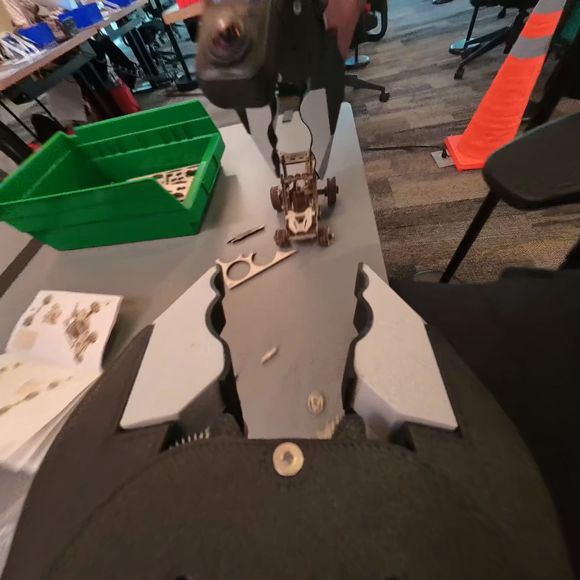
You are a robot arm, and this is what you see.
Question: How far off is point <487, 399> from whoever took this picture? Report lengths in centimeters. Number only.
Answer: 6

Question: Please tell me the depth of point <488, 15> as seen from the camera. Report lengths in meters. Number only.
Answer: 2.31

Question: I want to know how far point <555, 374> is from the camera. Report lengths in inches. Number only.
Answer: 7

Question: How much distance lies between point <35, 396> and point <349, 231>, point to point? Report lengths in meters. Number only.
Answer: 0.38

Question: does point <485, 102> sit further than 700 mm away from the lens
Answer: Yes.

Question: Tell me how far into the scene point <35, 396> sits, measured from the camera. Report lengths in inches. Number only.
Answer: 10

